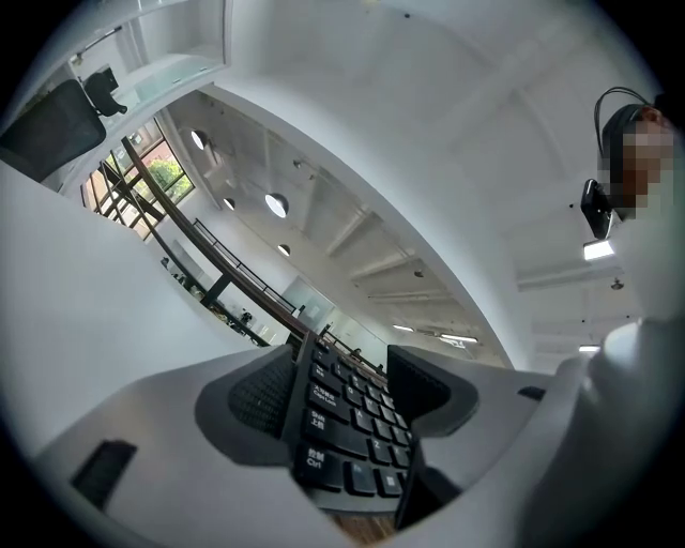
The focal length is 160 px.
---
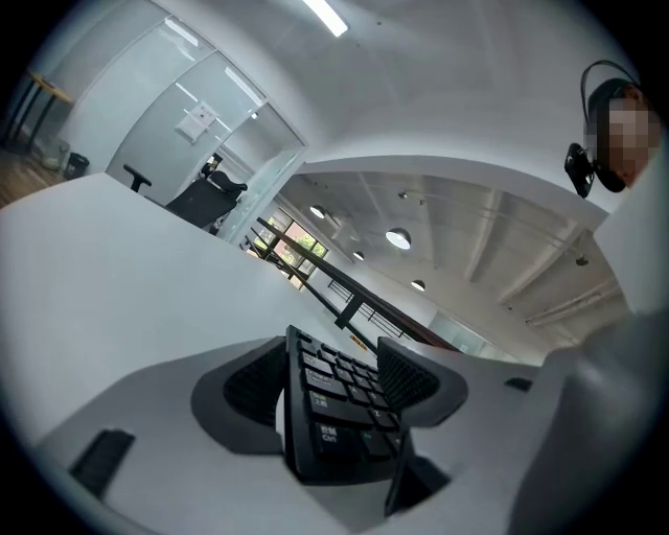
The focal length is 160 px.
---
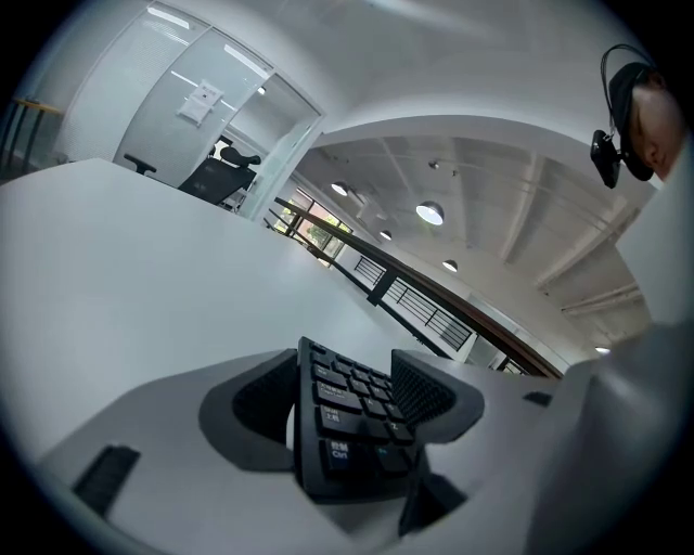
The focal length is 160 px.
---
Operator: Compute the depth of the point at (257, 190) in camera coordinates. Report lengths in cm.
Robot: 224
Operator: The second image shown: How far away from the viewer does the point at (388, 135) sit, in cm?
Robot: 147
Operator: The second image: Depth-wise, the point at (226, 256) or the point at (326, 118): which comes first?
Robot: point at (226, 256)
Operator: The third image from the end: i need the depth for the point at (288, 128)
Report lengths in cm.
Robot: 113
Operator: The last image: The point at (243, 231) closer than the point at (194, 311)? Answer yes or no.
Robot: No
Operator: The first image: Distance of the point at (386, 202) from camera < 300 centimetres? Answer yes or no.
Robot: Yes
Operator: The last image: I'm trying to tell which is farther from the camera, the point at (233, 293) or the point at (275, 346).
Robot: point at (233, 293)
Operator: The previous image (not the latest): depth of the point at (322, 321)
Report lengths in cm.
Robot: 68
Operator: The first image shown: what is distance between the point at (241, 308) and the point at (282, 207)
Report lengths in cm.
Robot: 480
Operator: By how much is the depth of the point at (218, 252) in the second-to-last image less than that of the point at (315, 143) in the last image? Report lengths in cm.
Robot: 173
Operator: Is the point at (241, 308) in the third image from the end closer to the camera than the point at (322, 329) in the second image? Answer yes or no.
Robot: No
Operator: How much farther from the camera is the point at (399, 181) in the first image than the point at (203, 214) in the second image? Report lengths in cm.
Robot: 48
